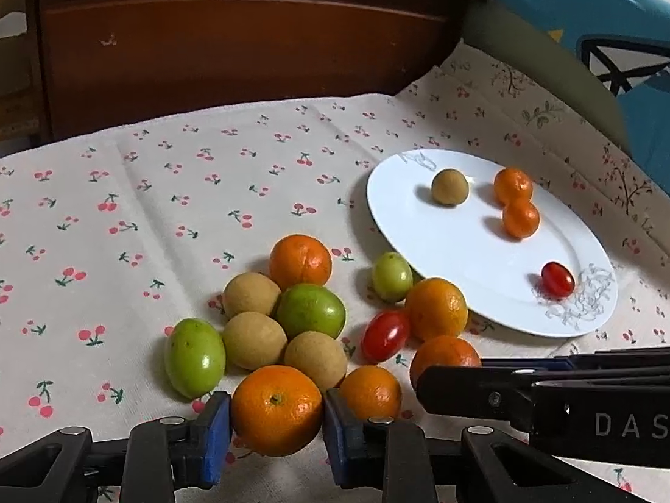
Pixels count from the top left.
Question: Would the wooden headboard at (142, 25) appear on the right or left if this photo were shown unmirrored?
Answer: left

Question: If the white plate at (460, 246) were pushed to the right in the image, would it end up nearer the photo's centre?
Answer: no

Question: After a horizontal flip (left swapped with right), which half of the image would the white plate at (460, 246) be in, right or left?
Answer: left

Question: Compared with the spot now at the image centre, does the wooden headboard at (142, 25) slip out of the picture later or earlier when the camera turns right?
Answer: earlier

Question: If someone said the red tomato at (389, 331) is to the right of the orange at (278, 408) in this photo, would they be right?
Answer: yes

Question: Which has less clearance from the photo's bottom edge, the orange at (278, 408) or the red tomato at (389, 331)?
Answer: the orange

